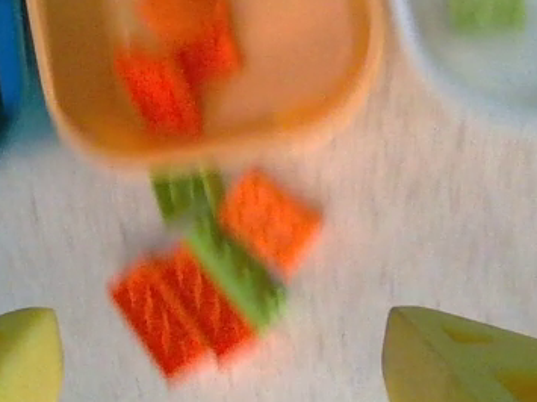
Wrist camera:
To centre the orange brick near (171, 337) in the next shot, should the wrist yaw left or right? left
Which direction, left or right from the camera's perspective, does the orange lego near (262, 216) travel if someone pushes it directly away from the orange brick near (171, 337)? right
Scanning upward from the bottom edge of the image, which of the long green brick near (248, 286) or the orange lego near (262, 216) do you hit last? the orange lego
